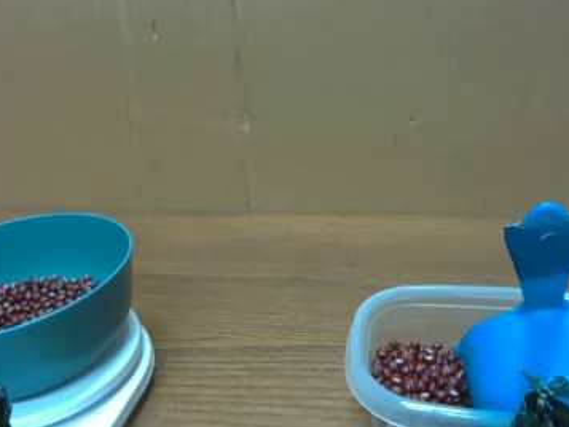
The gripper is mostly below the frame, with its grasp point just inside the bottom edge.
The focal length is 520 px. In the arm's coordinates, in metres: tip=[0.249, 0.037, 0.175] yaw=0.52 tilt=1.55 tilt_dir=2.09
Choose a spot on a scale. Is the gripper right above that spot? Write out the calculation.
Scale: at (69, 421)
Spot straight below the gripper: below the picture
Offset right in the picture ≈ -0.133 m
Offset up in the picture ≈ 0.164 m
Picture right, in the arm's axes = (cos(yaw), sin(yaw)) = (cos(0.52), sin(0.52)) = (0.868, 0.497)
Picture up, in the arm's axes = (-sin(yaw), cos(yaw)) = (-0.497, 0.868)
Move = offset right × picture right + offset up × picture up = -0.133 × (0.868, 0.497) + 0.164 × (-0.497, 0.868) = (-0.197, 0.076) m
New position = tip + move = (0.249, 0.037) + (-0.197, 0.076) = (0.052, 0.113) m
Length of the move = √((-0.197)² + 0.076²) = 0.211 m
Lined up (within 0.02 m)? 0.211 ≥ 0.02, so no
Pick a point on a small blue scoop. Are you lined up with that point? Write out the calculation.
Small blue scoop: at (568, 340)
Spot straight below the gripper: below the picture
Offset right in the picture ≈ 0.135 m
Offset up in the picture ≈ 0.122 m
Picture right, in the arm's axes = (cos(yaw), sin(yaw)) = (cos(0.52), sin(0.52)) = (0.868, 0.497)
Picture up, in the arm's axes = (-sin(yaw), cos(yaw)) = (-0.497, 0.868)
Move = offset right × picture right + offset up × picture up = 0.135 × (0.868, 0.497) + 0.122 × (-0.497, 0.868) = (0.057, 0.173) m
New position = tip + move = (0.249, 0.037) + (0.057, 0.173) = (0.306, 0.210) m
Length of the move = √(0.057² + 0.173²) = 0.182 m
Lined up (within 0.02 m)? 0.182 ≥ 0.02, so no
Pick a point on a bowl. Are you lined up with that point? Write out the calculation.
Bowl: at (26, 357)
Spot straight below the gripper: below the picture
Offset right in the picture ≈ -0.144 m
Offset up in the picture ≈ 0.160 m
Picture right, in the arm's axes = (cos(yaw), sin(yaw)) = (cos(0.52), sin(0.52)) = (0.868, 0.497)
Picture up, in the arm's axes = (-sin(yaw), cos(yaw)) = (-0.497, 0.868)
Move = offset right × picture right + offset up × picture up = -0.144 × (0.868, 0.497) + 0.160 × (-0.497, 0.868) = (-0.205, 0.067) m
New position = tip + move = (0.249, 0.037) + (-0.205, 0.067) = (0.044, 0.104) m
Length of the move = √((-0.205)² + 0.067²) = 0.216 m
Lined up (within 0.02 m)? 0.216 ≥ 0.02, so no
